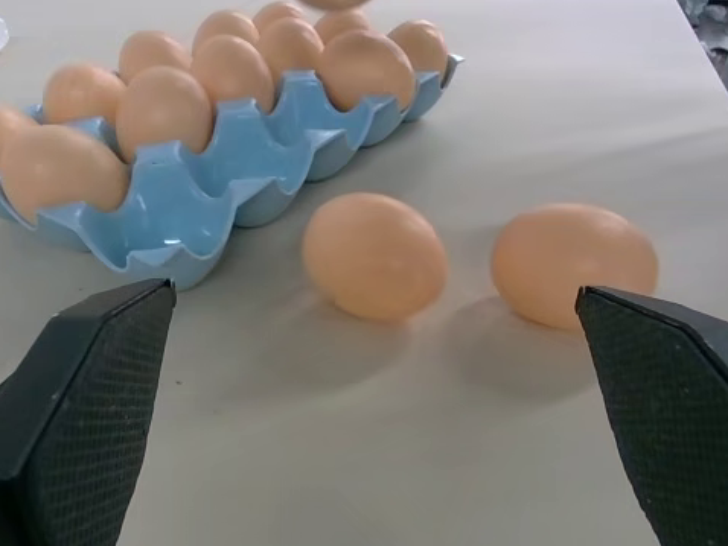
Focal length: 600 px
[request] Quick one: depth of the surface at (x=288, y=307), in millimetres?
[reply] About 208 millimetres.
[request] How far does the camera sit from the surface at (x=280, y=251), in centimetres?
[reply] 23.7 centimetres from the camera.
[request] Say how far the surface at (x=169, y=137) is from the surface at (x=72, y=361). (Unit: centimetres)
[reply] 19.3 centimetres or so.
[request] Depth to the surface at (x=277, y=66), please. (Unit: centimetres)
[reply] Its depth is about 29.0 centimetres.
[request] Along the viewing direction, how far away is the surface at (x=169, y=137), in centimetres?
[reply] It's about 24.2 centimetres away.
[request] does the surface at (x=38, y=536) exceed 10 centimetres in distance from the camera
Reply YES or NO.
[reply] NO.
